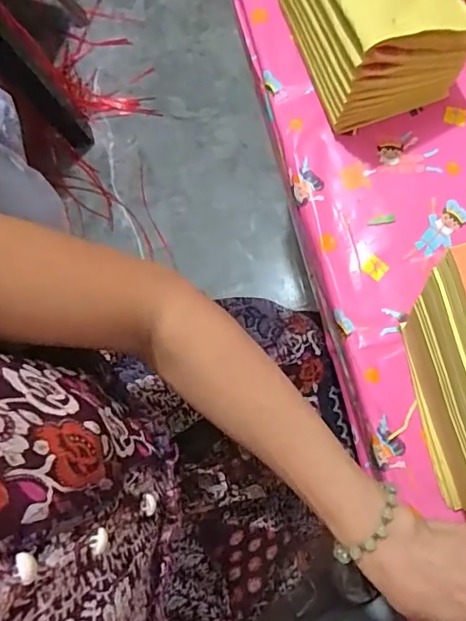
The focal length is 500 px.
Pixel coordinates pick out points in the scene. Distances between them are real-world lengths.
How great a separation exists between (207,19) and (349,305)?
50.25 inches

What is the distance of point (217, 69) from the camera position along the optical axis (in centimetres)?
137.6

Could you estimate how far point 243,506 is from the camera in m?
0.481

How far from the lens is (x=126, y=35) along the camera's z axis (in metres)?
1.456

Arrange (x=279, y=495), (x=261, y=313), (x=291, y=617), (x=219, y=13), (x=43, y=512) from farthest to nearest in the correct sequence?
(x=219, y=13), (x=291, y=617), (x=261, y=313), (x=279, y=495), (x=43, y=512)

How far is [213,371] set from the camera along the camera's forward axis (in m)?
0.320

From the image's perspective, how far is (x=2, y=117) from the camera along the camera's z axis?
97.7 cm

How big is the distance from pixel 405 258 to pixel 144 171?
105.2cm

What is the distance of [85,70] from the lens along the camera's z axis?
148.0 centimetres

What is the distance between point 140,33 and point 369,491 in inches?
57.49

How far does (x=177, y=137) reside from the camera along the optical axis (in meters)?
1.369

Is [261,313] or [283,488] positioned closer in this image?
[283,488]

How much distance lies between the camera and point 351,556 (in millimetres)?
309

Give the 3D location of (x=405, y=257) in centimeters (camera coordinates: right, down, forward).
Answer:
(16.2, -4.8, 43.9)

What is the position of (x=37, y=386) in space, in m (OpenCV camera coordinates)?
(-0.089, 0.037, 0.261)

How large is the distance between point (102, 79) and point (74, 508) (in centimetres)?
141.9

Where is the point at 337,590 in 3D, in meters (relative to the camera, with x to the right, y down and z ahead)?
(0.208, 0.540, 0.931)

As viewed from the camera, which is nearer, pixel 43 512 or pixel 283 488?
pixel 43 512

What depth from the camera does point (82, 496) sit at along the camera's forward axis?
0.831 ft

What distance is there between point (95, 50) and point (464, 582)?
155.0cm

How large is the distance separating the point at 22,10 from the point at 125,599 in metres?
1.582

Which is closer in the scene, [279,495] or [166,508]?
[166,508]

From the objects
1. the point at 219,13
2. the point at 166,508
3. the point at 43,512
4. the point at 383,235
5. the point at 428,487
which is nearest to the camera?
the point at 43,512
